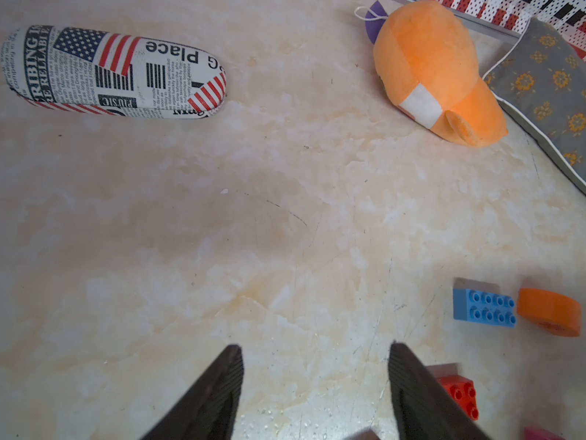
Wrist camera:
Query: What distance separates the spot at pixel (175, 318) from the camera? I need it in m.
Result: The spot at pixel (175, 318) sits about 0.216 m away.
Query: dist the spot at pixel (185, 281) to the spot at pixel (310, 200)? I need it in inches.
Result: roughly 5.4 in
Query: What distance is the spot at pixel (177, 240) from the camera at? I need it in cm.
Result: Around 23.0 cm.
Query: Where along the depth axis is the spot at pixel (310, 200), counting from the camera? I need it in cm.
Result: The depth is 26.2 cm.
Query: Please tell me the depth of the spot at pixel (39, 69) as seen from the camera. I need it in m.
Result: The depth is 0.211 m.
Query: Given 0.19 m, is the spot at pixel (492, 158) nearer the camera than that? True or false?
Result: False
